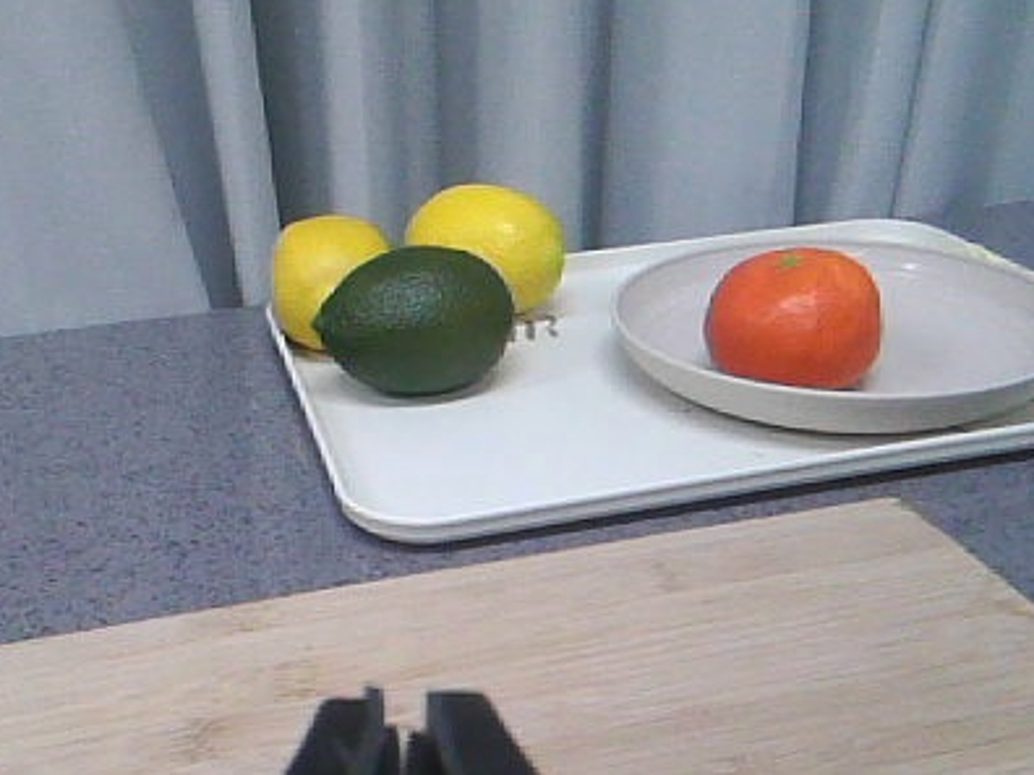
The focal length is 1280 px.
How wide does the orange @ (792,314) measure?
(A) 68 mm
(B) 12 mm
(C) 38 mm
(D) 21 mm
A

Camera-wise, the plate @ (977,335) or the orange @ (792,314), which is closer?
(A) the orange
(B) the plate
A

